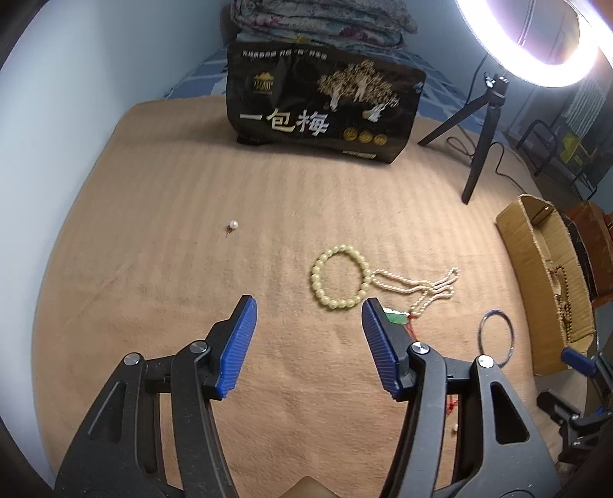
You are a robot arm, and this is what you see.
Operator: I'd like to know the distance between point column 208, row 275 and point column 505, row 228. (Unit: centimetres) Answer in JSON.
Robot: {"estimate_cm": 39.2}
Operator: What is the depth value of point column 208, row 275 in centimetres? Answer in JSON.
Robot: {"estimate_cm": 20.2}
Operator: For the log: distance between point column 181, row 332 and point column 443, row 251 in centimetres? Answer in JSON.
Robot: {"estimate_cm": 28.6}
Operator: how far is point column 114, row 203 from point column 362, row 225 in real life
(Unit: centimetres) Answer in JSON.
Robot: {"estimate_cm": 31.2}
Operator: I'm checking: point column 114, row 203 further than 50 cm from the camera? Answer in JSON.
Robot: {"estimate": false}
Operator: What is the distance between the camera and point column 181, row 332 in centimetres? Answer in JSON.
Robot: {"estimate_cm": 17.2}
